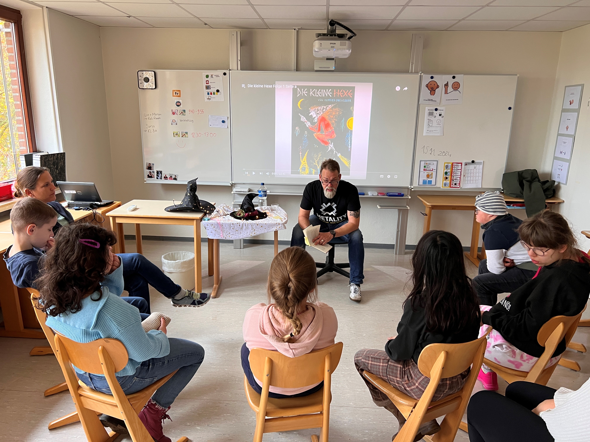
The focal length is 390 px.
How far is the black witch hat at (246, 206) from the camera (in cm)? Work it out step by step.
Opposite edges: (229, 214), (267, 214)
Actual span ≈ 31.0 cm
Span in the image = 267 - 229 = 38 px
Distance from the camera = focal length · actual span / span in the image = 390 · 31.0 / 38 = 318.2 cm
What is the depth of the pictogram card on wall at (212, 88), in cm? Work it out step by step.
Opposite edges: (213, 72), (213, 101)
Actual span ≈ 29.9 cm
Span in the image = 101 - 72 = 29 px
Distance from the camera = focal length · actual span / span in the image = 390 · 29.9 / 29 = 402.1 cm
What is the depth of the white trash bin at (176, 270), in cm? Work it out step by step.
Opposite edges: (184, 250), (184, 288)
Actual span ≈ 31.2 cm
Span in the image = 288 - 250 = 38 px
Distance from the camera = focal length · actual span / span in the image = 390 · 31.2 / 38 = 320.2 cm
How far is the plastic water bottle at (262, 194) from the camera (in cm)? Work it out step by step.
Opposite edges: (262, 182), (262, 206)
Actual span ≈ 23.7 cm
Span in the image = 206 - 182 = 24 px
Distance from the camera = focal length · actual span / span in the image = 390 · 23.7 / 24 = 385.1 cm
